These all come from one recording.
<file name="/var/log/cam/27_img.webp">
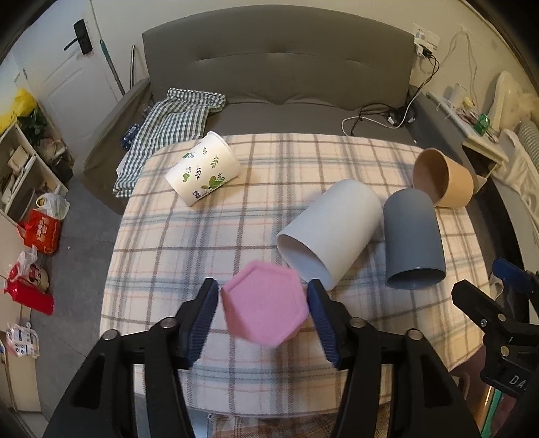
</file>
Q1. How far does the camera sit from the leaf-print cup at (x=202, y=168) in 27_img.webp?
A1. about 8.9 inches

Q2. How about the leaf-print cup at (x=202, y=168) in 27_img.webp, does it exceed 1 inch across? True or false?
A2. true

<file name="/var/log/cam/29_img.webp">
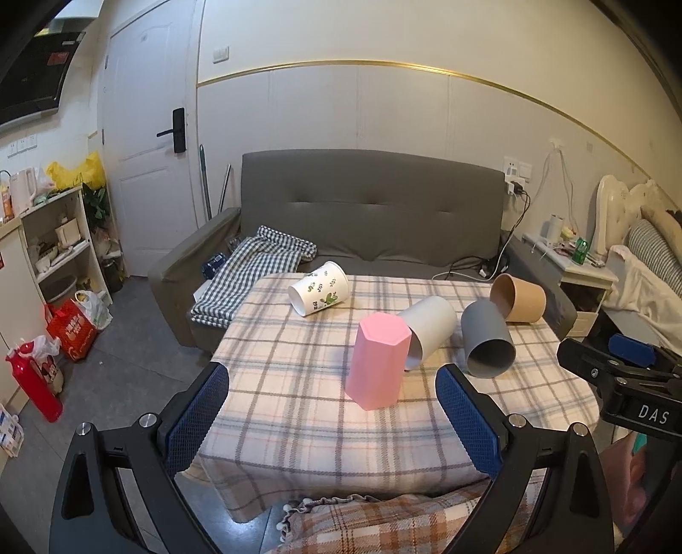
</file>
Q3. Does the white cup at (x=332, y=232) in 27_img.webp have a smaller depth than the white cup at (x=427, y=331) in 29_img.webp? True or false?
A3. true

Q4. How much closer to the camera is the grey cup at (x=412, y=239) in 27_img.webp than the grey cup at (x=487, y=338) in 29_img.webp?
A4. 4.6 inches

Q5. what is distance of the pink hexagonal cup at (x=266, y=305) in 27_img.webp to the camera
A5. about 4.0 inches

